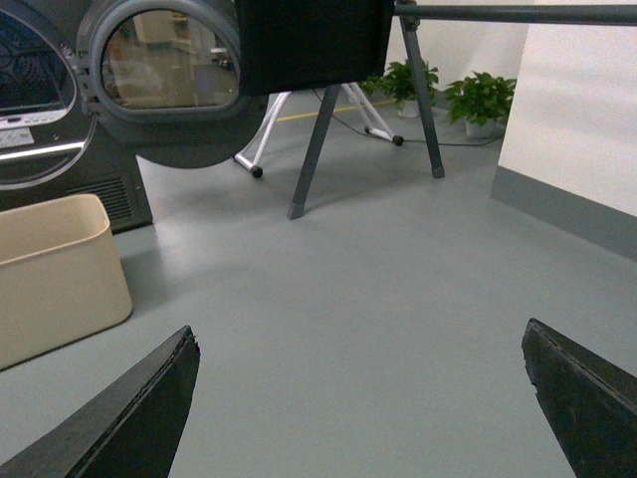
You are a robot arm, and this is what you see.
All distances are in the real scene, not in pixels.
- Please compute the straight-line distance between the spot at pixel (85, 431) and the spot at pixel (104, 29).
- Approx. 43.8 inches
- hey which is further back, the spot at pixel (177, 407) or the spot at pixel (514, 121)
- The spot at pixel (514, 121)
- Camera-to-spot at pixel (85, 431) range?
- Approx. 2.6 inches
